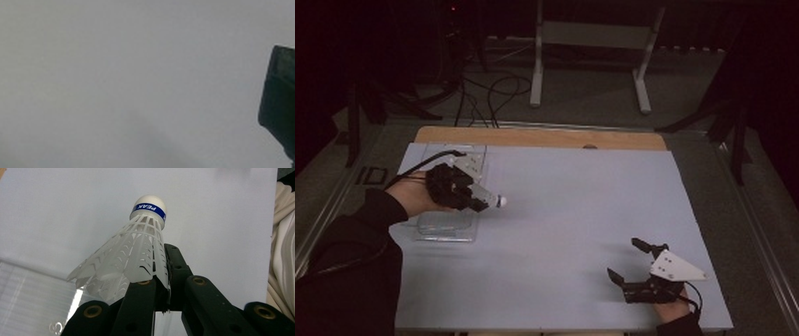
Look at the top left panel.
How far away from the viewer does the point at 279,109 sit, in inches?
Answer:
3.6 inches.
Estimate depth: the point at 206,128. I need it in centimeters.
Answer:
21.2 centimeters.
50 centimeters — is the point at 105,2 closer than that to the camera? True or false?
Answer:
True.
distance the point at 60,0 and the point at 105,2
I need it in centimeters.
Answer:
3.8 centimeters.
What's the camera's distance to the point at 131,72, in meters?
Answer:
0.231 meters.
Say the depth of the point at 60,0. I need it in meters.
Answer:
0.273 meters.
